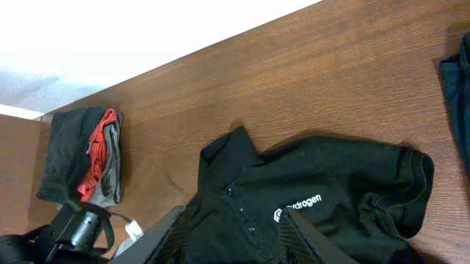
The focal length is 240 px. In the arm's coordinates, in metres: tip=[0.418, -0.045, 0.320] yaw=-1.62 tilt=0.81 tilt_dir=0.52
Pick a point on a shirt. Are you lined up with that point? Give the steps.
Shirt: at (331, 182)
Where the gripper would land if lowered vertically: (335, 196)
Gap right in the picture ≈ -0.004 m
Gap up in the picture ≈ 0.021 m
Picture right, in the arm's axes = (cos(yaw), sin(yaw)) = (cos(-1.62), sin(-1.62)) = (-0.049, -0.999)
Picture up, in the arm's axes = (-sin(yaw), cos(yaw)) = (0.999, -0.049)
Move = gap right · picture right + gap up · picture up = -0.004 · (-0.049, -0.999) + 0.021 · (0.999, -0.049) = (0.021, 0.003) m
Target = tip + move = (0.418, -0.045) + (0.021, 0.003) = (0.439, -0.042) m
Length of the move = √(0.021² + 0.003²) = 0.021 m
Lined up (within 0.02 m)? 0.021 ≥ 0.02, so no
